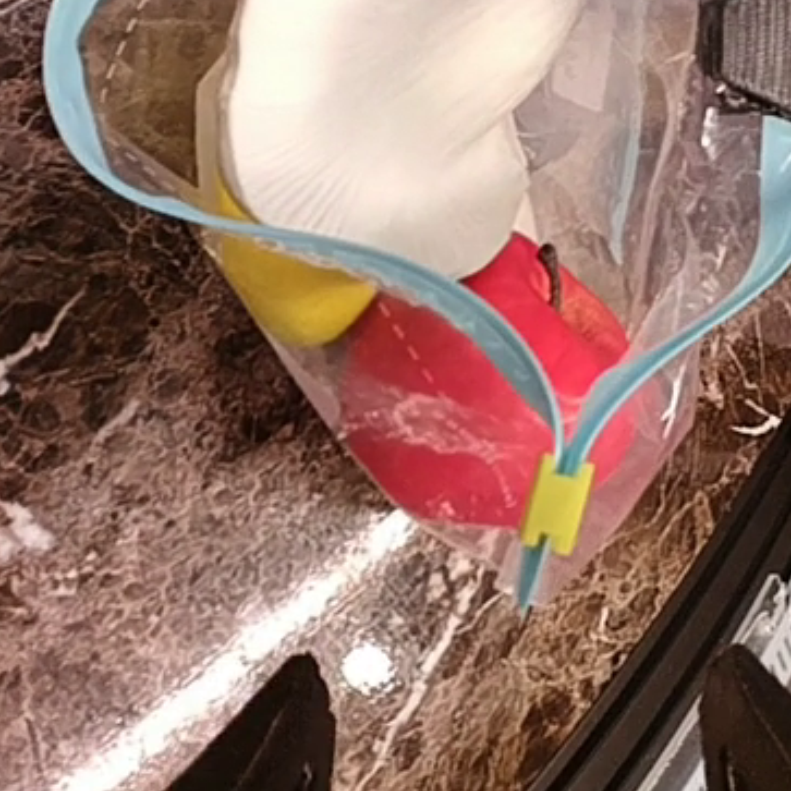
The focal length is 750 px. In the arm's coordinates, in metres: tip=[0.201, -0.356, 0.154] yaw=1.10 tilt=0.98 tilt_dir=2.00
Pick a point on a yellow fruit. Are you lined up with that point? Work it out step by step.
Yellow fruit: at (306, 301)
Going straight down, the gripper lands at: (187, 589)
Error right in the image ≈ -0.001 m
Error up in the image ≈ 0.070 m
Image right, in the arm's axes = (cos(yaw), sin(yaw)) = (cos(1.10), sin(1.10)) = (0.454, 0.891)
Image up, in the arm's axes = (-sin(yaw), cos(yaw)) = (-0.891, 0.454)
Move = error right × image right + error up × image up = -0.001 × (0.454, 0.891) + 0.070 × (-0.891, 0.454) = (-0.063, 0.031) m
Goal = tip + move = (0.201, -0.356) + (-0.063, 0.031) = (0.138, -0.325) m
Distance to move = √((-0.063)² + 0.031²) = 0.070 m
Lined up (within 0.02 m)? 0.070 ≥ 0.02, so no
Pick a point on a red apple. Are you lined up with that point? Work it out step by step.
Red apple: at (436, 421)
Going straight down, the gripper lands at: (187, 589)
Error right in the image ≈ 0.025 m
Error up in the image ≈ 0.045 m
Image right, in the arm's axes = (cos(yaw), sin(yaw)) = (cos(1.10), sin(1.10)) = (0.454, 0.891)
Image up, in the arm's axes = (-sin(yaw), cos(yaw)) = (-0.891, 0.454)
Move = error right × image right + error up × image up = 0.025 × (0.454, 0.891) + 0.045 × (-0.891, 0.454) = (-0.029, 0.043) m
Goal = tip + move = (0.201, -0.356) + (-0.029, 0.043) = (0.172, -0.313) m
Distance to move = √((-0.029)² + 0.043²) = 0.052 m
Lined up (within 0.02 m)? 0.052 ≥ 0.02, so no
